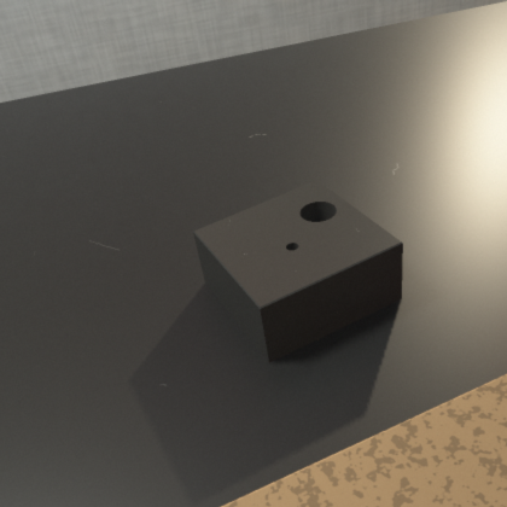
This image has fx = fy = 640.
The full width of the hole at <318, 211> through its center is 0.016 metres.
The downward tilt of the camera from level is 37 deg.
